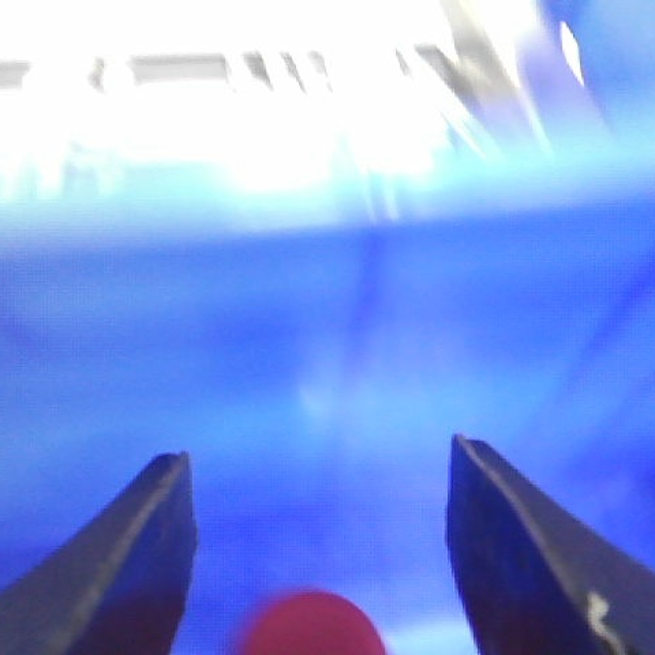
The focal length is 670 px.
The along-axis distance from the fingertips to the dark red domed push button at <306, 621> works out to 3 cm.
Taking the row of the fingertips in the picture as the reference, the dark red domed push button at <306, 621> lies below it.
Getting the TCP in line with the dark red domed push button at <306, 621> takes 0 cm left and 6 cm down.
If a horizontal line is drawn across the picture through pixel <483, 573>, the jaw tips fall above it.
